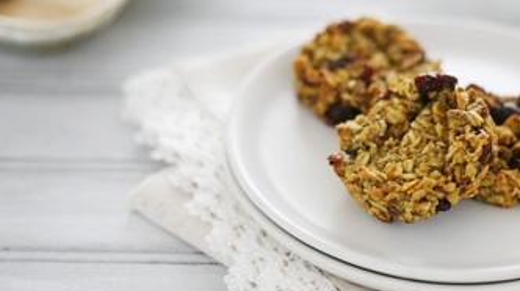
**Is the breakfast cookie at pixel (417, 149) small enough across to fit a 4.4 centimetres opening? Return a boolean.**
false

